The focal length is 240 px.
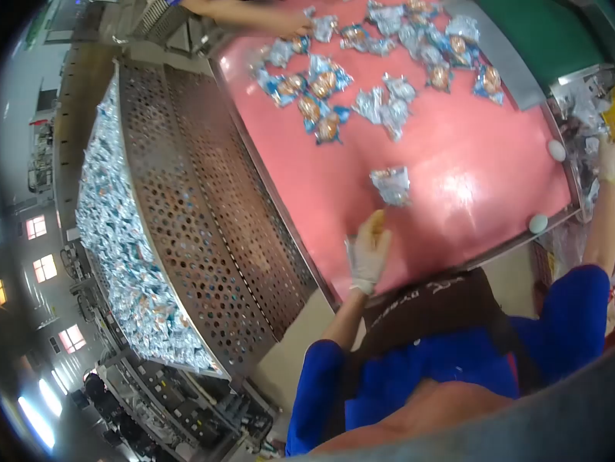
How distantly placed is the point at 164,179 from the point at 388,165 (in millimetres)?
515

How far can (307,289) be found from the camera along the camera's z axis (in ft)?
2.231

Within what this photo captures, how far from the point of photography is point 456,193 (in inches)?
19.43

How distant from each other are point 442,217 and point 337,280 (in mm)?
347

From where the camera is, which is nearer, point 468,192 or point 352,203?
point 468,192

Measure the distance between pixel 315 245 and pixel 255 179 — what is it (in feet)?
0.861

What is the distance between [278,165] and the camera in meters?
0.663

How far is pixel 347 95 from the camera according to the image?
59.8cm

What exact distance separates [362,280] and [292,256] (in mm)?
284

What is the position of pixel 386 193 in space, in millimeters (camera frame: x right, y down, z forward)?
(185, -90, 530)

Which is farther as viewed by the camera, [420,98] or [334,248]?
[334,248]

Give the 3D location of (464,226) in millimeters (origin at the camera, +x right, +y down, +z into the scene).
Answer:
(393, -11, 501)

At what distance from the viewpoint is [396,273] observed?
61.5 centimetres

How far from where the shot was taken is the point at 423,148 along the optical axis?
50.3cm

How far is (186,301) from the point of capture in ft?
1.205

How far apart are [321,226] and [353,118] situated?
310 mm

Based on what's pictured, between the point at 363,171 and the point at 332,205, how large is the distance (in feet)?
0.417

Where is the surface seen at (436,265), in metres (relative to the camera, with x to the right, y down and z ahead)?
(0.349, 0.095, 0.569)

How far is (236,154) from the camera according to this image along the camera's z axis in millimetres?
638

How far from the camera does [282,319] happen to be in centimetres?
54.5
